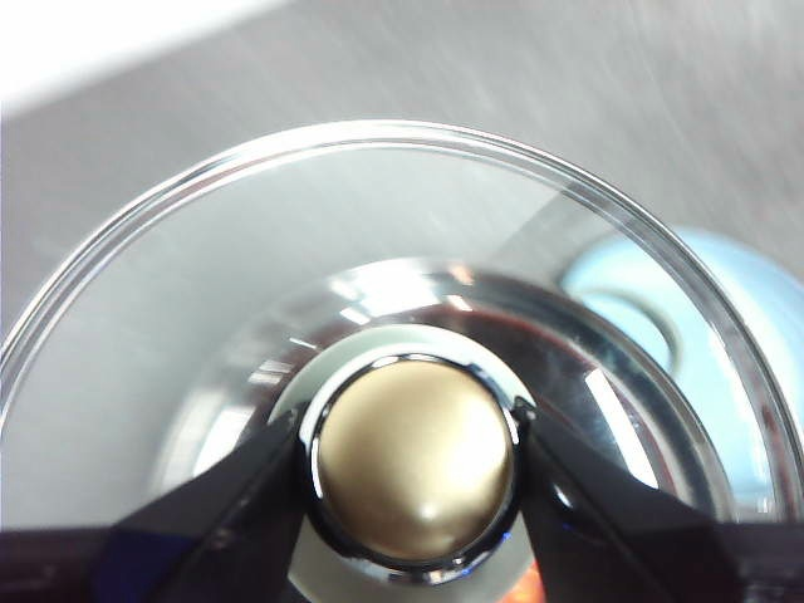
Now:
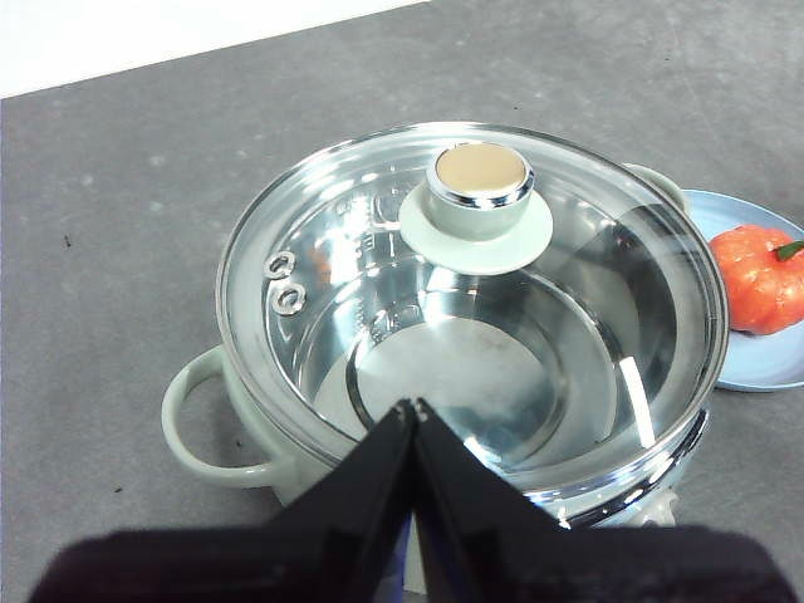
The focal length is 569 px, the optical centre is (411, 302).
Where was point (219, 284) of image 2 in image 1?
hidden
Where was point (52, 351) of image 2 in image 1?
out of view
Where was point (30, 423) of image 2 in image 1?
out of view
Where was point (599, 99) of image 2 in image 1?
[559, 117]
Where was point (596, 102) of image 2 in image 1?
[555, 121]
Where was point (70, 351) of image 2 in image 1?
hidden
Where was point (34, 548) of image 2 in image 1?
out of view
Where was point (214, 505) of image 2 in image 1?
out of view
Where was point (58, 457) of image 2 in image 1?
out of view
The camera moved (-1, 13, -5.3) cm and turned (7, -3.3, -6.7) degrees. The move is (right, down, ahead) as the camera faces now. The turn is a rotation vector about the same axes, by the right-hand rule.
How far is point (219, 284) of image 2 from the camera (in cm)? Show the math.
In image 1: hidden, so can't triangulate
Depth by eye ~ 27.1 cm
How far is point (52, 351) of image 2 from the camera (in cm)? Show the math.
In image 1: out of view, so can't triangulate
Depth by eye ~ 41.6 cm
